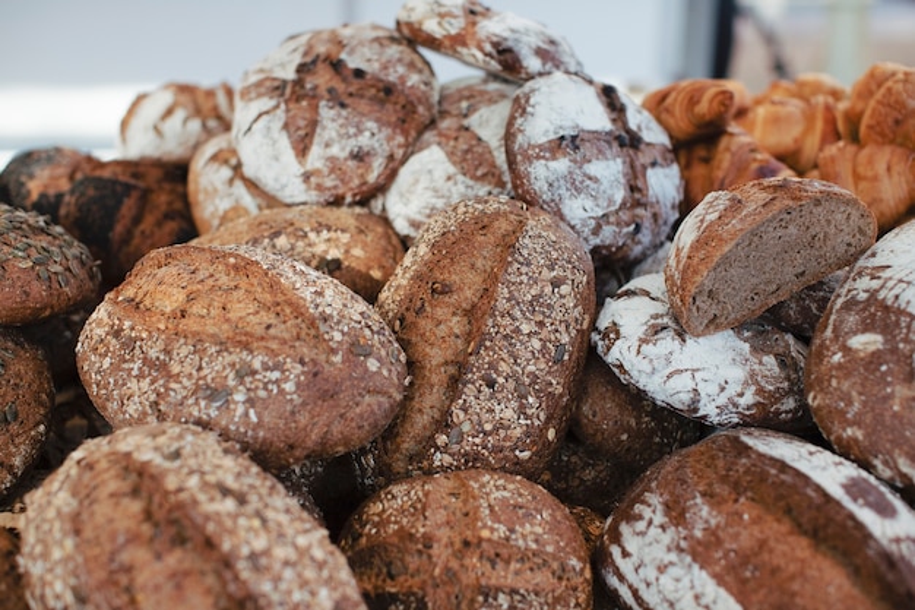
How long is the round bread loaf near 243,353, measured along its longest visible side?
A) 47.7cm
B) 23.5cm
B
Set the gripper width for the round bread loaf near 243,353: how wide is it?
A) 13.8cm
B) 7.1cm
A
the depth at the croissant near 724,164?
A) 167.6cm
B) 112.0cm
B
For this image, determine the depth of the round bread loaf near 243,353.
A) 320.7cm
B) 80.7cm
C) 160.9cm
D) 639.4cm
B
